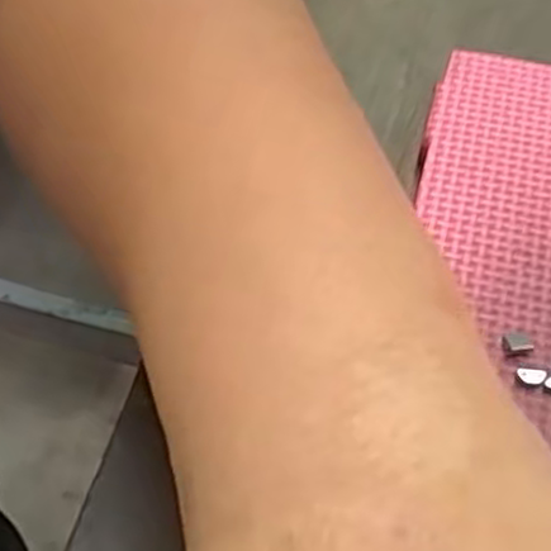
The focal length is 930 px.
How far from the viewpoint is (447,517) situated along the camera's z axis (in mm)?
116

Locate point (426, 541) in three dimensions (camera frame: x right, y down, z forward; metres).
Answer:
(0.018, 0.033, 0.114)

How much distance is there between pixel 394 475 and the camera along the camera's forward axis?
0.12m

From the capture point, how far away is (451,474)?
0.12 m

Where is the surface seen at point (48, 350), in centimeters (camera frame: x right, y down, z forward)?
(-24.3, 8.0, 98.6)

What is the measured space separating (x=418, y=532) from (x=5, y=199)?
1114mm

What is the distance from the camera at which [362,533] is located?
4.50 inches

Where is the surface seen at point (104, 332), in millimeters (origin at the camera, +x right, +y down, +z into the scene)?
(-168, 56, 906)

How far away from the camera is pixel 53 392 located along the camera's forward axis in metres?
1.00

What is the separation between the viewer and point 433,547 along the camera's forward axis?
0.11 m

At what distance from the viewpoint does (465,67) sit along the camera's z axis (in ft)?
0.99

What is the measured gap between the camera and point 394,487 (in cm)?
11.8

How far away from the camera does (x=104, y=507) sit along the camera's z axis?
0.22 meters
